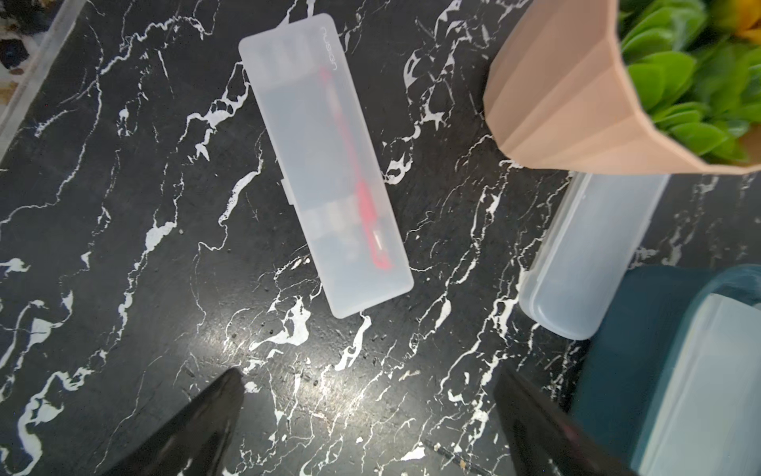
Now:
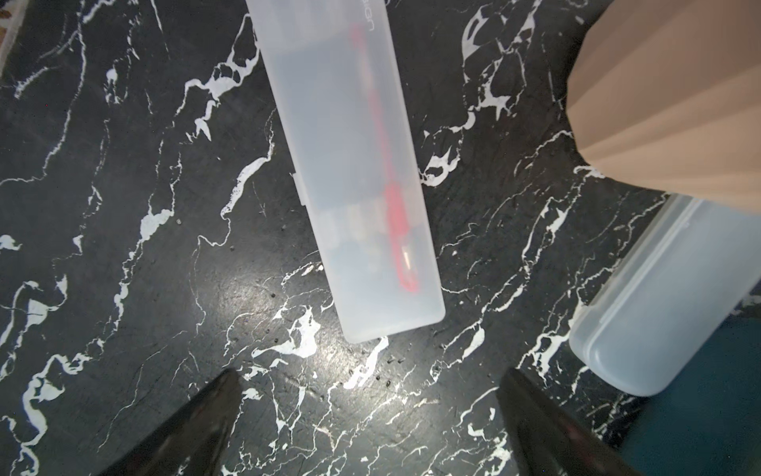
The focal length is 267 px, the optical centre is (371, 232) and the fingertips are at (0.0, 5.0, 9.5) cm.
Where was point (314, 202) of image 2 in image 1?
[300, 201]
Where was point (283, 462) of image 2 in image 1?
[283, 455]
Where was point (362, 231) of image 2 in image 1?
[340, 223]
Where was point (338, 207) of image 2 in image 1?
[320, 205]
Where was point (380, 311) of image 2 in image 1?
[361, 288]
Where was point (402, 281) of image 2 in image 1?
[376, 260]
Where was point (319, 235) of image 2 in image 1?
[306, 229]
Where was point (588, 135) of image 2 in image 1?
[502, 133]
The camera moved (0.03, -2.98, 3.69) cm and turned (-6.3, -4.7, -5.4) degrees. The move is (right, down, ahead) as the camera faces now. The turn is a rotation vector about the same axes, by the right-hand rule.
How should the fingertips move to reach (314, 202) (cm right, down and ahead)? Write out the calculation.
Same point in image 1: (300, 201)
Lens distortion: small
Without the rotation = (300, 201) rotated by (6.3, 4.7, 5.4) degrees = (326, 166)
Parallax in y = 166 - 202 = -36 px
Pixels from centre = 166 - 232 = -66 px
Depth = (focal length · move down - pixels from centre · move ahead) / parallax = (267 · (-2.98) - (-66) · 3.69) / (-36) = (-795.66 - (-243.54)) / (-36) = -552.12 / (-36) = 15.3 cm
Right of the camera = (x - centre x) · depth / focal length = (314 - 371) · 15.3 / 267 = -3.3 cm
Down from the camera = (y - centre y) · depth / focal length = (202 - 232) · 15.3 / 267 = -1.7 cm
Offset = (right, down, depth) - fingertips = (-3.3, -1.7, 15.3) - (0.0, 5.0, 9.5) = (-3.3, -6.7, 5.8) cm
Would the fingertips close on that exact spot? no
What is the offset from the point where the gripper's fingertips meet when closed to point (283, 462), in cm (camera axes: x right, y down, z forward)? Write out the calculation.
Same point in image 1: (283, 455)
Lens distortion: small
Without the rotation = (283, 455) rotated by (6.3, 4.7, 5.4) degrees = (295, 398)
Parallax in y = 398 - 462 = -64 px
Pixels from centre = 398 - 232 = 166 px
Depth = (focal length · move down - pixels from centre · move ahead) / parallax = (267 · (-2.98) - 166 · 3.69) / (-64) = (-795.66 - 612.54) / (-64) = -1408.2 / (-64) = 22.0 cm
Right of the camera ≈ -7.3 cm
Down from the camera ≈ 17.9 cm
Offset = (right, down, depth) - fingertips = (-7.3, 17.9, 22.0) - (0.0, 5.0, 9.5) = (-7.3, 12.9, 12.5) cm
Would the fingertips close on that exact spot? no
